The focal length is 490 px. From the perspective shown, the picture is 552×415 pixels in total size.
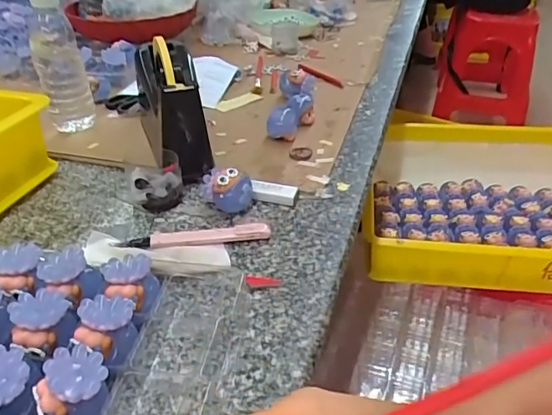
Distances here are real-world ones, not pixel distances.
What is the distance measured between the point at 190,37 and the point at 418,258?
644mm

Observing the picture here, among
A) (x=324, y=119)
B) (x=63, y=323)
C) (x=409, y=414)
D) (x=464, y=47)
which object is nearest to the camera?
(x=409, y=414)

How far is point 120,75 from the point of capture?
783 millimetres

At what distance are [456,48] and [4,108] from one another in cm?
194.7

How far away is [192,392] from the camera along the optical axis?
341 millimetres

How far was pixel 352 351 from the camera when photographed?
0.73 metres

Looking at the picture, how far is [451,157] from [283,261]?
0.67 meters

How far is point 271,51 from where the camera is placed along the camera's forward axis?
94.1 cm

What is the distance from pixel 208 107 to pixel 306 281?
0.38 metres

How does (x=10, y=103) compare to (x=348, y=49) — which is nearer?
(x=10, y=103)

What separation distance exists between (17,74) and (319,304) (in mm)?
700

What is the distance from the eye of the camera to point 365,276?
2.738ft

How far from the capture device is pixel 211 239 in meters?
0.47

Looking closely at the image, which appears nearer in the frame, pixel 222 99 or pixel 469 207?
pixel 222 99

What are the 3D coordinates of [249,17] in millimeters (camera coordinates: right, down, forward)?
(-53, -381, 993)

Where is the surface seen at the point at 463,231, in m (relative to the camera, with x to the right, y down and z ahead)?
(0.312, 0.040, 0.820)

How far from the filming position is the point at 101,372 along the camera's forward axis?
30.3cm

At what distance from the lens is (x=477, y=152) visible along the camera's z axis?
3.298ft

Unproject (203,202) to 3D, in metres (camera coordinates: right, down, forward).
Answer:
(-0.079, -0.005, 0.540)

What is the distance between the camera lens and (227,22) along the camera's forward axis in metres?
1.00

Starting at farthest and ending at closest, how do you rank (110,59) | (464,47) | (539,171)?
(464,47), (539,171), (110,59)

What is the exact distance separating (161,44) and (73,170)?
185 mm

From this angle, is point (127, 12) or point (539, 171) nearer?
point (127, 12)
